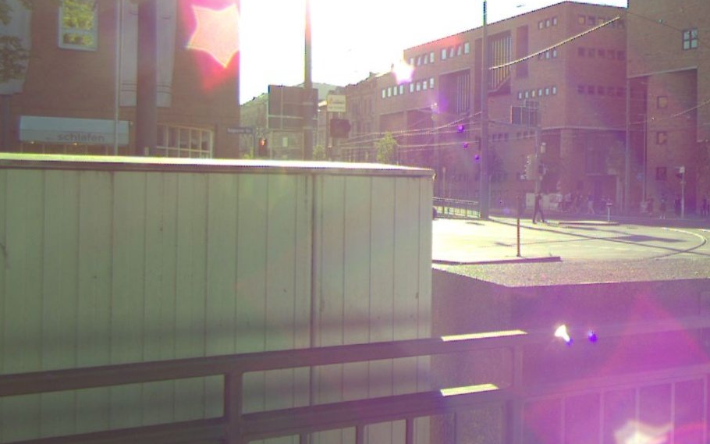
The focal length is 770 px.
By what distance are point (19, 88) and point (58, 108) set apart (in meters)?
1.22

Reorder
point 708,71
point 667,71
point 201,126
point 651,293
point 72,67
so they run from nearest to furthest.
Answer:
1. point 651,293
2. point 72,67
3. point 201,126
4. point 708,71
5. point 667,71

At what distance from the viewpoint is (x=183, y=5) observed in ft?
91.7

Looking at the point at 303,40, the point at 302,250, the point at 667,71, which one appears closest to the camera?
the point at 302,250

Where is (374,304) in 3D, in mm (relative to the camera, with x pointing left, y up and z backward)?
(-289, -1073, -10607)

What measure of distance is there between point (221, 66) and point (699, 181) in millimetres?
44315

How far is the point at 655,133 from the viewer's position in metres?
74.1

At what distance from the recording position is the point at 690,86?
68.5 meters

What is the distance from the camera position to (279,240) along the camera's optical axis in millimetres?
25304

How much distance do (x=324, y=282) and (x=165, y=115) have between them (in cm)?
1689

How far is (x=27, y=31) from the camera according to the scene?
26604mm

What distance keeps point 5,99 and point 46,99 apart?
43.5 inches

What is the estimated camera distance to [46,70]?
26.8 metres

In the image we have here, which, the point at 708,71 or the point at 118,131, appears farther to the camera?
the point at 708,71

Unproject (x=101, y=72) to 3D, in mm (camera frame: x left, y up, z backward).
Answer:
(8243, 4797, -27273)

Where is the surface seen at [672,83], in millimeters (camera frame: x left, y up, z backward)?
(-30048, 12552, -68754)

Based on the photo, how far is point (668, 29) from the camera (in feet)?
224

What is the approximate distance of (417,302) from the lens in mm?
10590

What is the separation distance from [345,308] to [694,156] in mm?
57276

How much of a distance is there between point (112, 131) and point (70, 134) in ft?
3.97

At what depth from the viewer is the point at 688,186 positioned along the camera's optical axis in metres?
68.8

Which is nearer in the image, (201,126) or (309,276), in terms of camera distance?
(309,276)

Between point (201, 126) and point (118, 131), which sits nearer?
point (118, 131)
